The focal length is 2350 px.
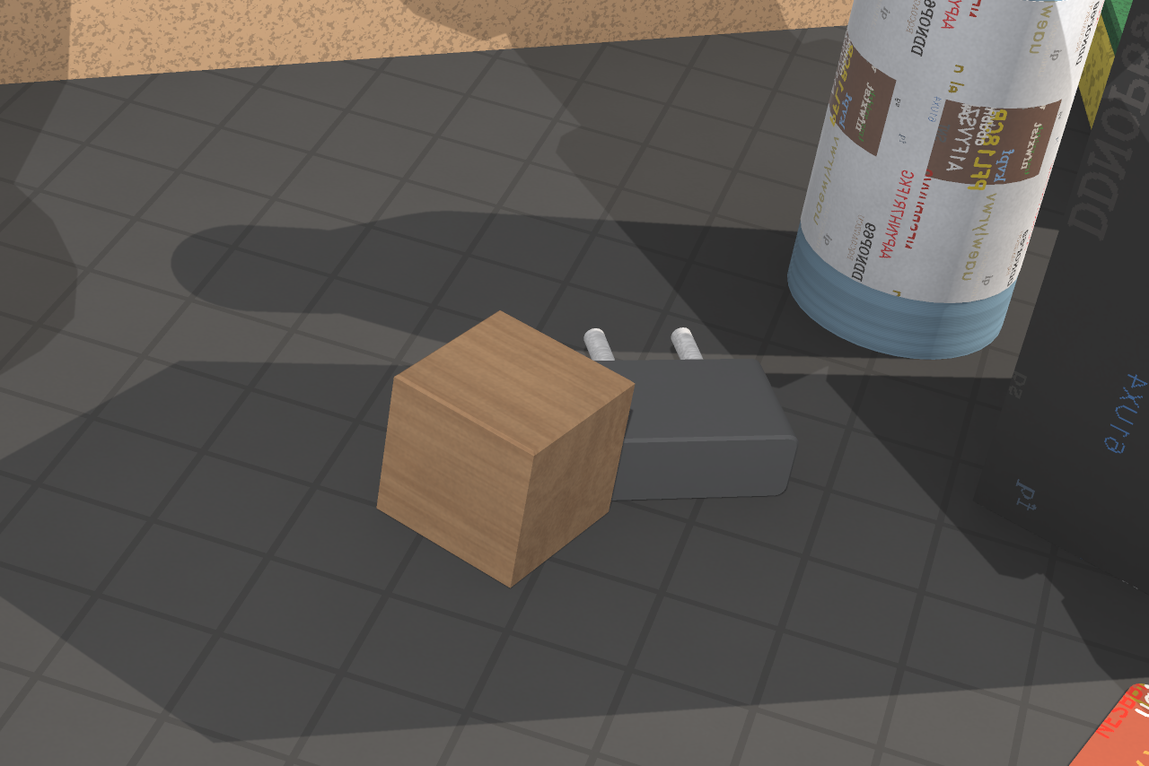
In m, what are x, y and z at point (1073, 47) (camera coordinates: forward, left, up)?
(0.476, -0.101, 0.068)

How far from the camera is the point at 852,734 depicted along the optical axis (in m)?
0.412

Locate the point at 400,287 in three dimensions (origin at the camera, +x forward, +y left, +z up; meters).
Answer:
(0.504, 0.037, 0.021)

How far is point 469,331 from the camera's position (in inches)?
17.26

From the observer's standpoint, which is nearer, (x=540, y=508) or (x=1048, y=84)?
(x=540, y=508)

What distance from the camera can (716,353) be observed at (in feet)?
1.647

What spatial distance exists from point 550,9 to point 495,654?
0.234 meters

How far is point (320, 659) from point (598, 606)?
54mm

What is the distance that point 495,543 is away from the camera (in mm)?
426

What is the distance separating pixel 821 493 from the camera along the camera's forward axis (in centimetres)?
46.7

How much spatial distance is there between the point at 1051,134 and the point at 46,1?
0.229 metres

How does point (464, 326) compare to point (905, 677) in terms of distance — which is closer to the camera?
point (905, 677)

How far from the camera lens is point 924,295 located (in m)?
0.503

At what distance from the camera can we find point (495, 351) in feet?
1.425

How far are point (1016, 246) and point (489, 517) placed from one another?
5.79 inches

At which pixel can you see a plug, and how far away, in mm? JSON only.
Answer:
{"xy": [698, 426], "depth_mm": 453}

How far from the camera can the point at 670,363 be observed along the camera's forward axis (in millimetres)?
469

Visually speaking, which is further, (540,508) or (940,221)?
(940,221)
